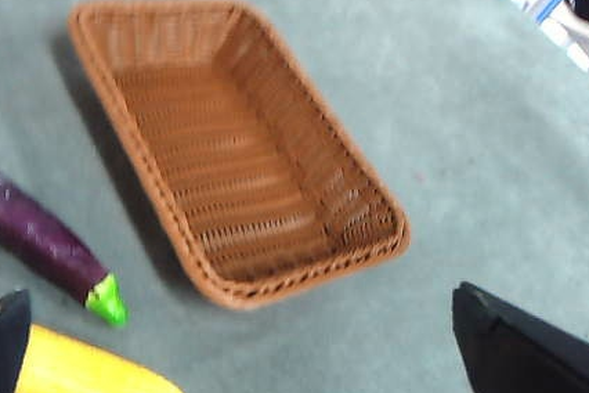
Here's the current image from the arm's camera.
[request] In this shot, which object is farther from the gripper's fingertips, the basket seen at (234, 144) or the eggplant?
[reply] The basket.
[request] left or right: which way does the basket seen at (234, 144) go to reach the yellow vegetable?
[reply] Left.
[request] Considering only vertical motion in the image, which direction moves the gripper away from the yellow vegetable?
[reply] Up.
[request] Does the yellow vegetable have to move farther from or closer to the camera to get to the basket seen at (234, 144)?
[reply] Farther.
